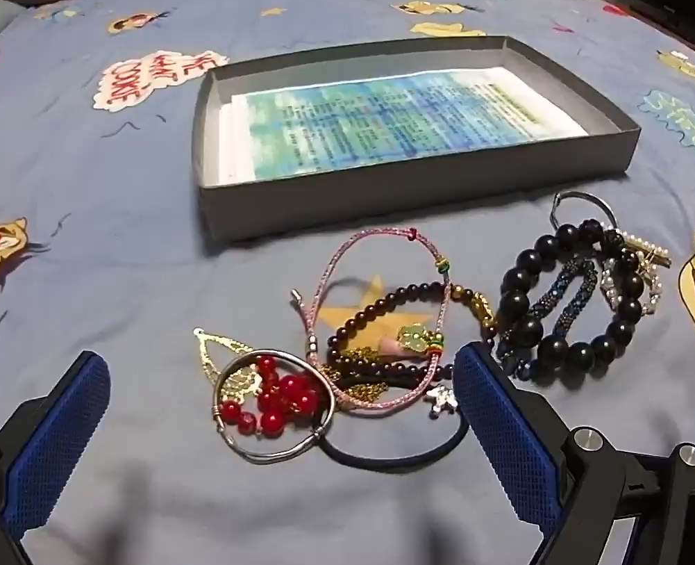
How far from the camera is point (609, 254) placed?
0.667 ft

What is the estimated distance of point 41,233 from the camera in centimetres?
22.6

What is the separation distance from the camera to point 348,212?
222 mm

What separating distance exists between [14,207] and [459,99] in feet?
1.20

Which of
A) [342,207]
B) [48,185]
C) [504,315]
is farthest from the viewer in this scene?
[48,185]

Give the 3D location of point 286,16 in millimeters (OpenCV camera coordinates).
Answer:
(-77, -378, 522)

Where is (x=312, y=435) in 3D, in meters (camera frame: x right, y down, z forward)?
(-0.012, 0.058, 0.156)

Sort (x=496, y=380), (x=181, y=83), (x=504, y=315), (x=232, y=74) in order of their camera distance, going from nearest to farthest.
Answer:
(x=496, y=380)
(x=504, y=315)
(x=232, y=74)
(x=181, y=83)

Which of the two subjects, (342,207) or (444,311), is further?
(342,207)

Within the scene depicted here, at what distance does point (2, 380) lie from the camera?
0.15 m

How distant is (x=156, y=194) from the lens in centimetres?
25.1

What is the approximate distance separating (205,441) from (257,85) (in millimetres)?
296

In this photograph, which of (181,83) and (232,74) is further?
(181,83)

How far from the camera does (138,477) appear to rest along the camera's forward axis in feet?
0.46

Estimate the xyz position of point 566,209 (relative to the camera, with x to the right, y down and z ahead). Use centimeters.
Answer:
(13.5, -4.0, 23.4)

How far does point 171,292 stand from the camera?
0.20m

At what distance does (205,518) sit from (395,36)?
1.646ft

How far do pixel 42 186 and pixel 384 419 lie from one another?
0.950 ft

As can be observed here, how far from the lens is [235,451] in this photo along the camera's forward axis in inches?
5.99

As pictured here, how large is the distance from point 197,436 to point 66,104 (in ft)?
1.27

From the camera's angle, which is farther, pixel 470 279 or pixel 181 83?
pixel 181 83

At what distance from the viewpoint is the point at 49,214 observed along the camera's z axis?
9.36 inches

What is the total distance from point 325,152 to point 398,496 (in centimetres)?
21.4
